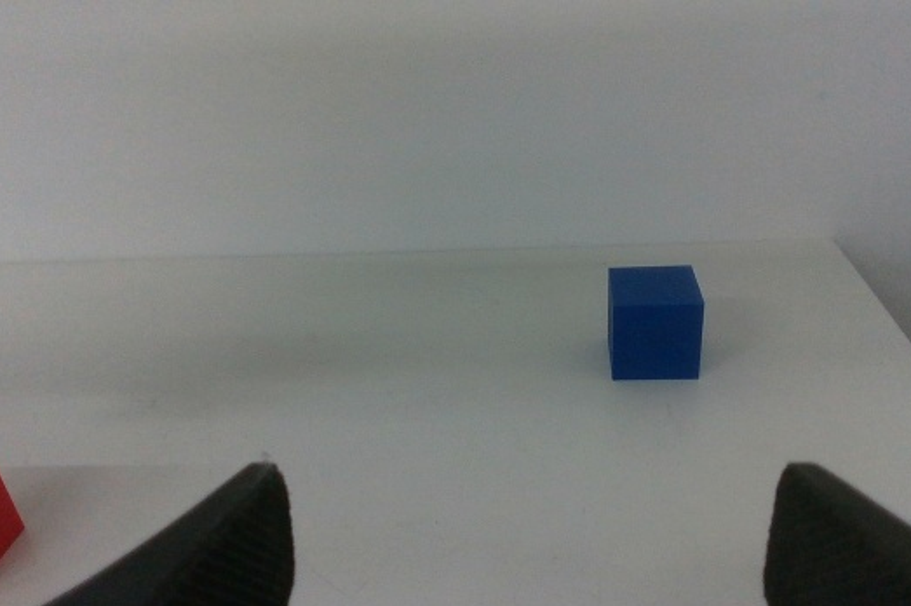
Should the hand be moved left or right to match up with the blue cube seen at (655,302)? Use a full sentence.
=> Compared with the jaws, the blue cube seen at (655,302) is off to the right.
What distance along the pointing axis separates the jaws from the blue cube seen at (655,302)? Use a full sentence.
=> Ignoring sideways offset, the blue cube seen at (655,302) is ahead of the fingertips along the approach axis by 308 millimetres.
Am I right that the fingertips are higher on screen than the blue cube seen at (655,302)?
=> No.
